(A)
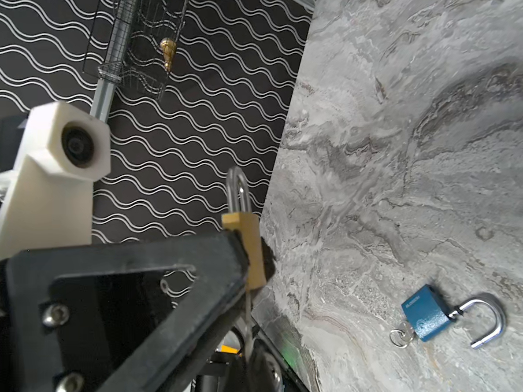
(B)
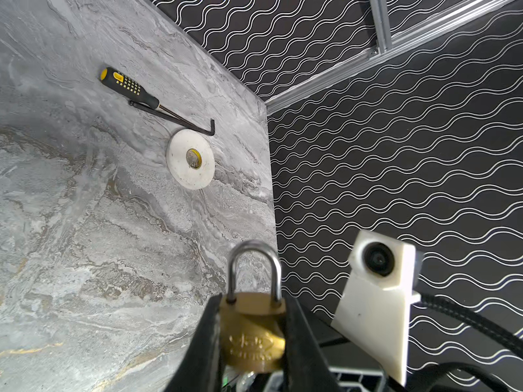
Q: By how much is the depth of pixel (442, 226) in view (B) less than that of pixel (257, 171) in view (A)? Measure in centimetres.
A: 25.3 cm.
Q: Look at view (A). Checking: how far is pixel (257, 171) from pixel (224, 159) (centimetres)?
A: Roughly 9.1 cm.
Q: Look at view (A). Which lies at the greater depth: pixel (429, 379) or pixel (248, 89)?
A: Pixel (248, 89).
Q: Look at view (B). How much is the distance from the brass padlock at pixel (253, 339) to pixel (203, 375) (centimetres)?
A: Roughly 2.1 cm.
